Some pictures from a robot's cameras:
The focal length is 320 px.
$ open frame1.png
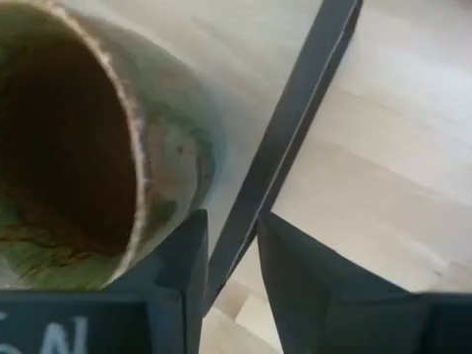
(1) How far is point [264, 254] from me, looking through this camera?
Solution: ~9.8cm
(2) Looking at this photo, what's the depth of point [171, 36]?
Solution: ~18.4cm
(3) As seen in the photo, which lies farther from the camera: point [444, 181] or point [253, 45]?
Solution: Point [444, 181]
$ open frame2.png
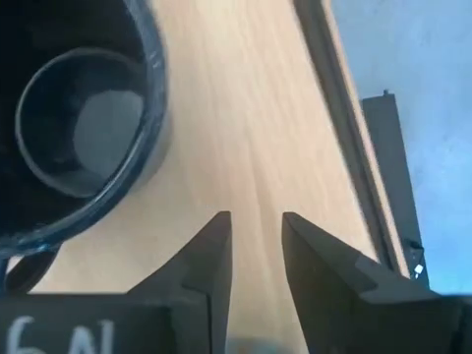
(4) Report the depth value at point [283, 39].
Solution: ~19.2cm
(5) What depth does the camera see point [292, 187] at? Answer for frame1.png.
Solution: ~33.4cm
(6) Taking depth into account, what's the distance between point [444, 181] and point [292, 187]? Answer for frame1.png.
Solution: ~13.2cm
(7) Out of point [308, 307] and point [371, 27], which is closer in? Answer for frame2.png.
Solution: Point [308, 307]
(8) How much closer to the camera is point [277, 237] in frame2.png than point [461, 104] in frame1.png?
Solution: 9.4cm
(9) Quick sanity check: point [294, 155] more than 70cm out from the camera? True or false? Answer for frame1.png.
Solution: False
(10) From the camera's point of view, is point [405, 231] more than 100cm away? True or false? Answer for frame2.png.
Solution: False
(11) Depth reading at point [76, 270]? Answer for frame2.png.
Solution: ~17.2cm
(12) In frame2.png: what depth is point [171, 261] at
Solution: ~7.0cm
